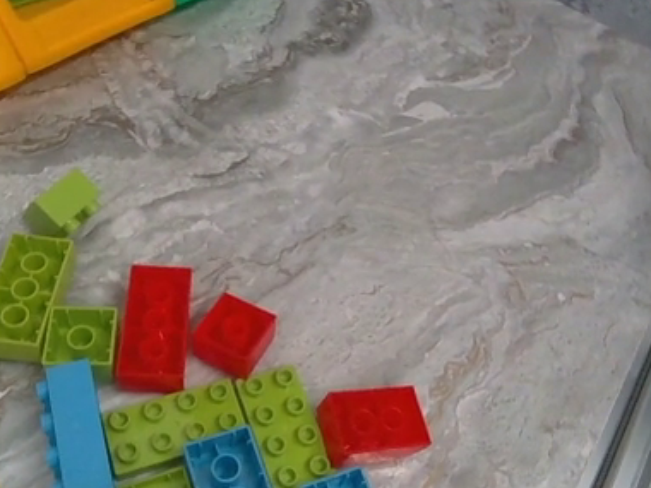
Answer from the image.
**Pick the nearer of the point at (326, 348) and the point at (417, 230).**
point at (326, 348)

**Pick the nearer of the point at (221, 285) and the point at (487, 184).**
point at (221, 285)

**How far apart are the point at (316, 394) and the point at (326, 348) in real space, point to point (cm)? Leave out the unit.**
2.8

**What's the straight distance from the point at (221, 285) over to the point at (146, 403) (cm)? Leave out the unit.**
8.6

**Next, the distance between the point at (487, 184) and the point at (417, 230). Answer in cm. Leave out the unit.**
7.2

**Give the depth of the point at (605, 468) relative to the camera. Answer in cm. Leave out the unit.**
35.4

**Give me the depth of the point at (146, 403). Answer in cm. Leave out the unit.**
31.8

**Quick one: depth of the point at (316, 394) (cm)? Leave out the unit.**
35.0

